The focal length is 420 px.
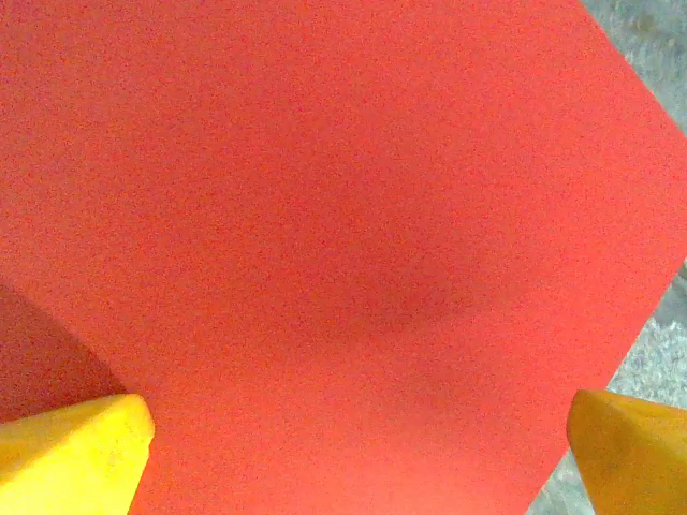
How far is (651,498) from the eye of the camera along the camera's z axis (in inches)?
2.70

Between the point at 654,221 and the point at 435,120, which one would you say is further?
the point at 654,221

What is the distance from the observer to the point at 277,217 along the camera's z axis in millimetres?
98

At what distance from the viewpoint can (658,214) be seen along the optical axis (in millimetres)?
130

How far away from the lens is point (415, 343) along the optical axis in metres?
0.114

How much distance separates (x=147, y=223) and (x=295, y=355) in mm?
46

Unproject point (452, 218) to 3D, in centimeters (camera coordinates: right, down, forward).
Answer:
(2.8, -1.1, 11.2)

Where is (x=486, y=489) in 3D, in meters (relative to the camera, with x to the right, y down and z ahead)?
(0.043, 0.072, 0.129)

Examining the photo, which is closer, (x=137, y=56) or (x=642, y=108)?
(x=137, y=56)

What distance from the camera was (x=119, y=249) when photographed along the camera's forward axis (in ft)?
0.290

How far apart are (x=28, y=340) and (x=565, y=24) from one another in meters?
0.150

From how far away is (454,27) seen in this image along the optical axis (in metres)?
0.104

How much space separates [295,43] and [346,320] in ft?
0.217

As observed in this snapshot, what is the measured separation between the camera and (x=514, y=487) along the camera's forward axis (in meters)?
0.132

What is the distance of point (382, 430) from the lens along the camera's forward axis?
0.115 m

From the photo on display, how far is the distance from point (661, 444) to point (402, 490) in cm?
7.4

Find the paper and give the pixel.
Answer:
(322,247)
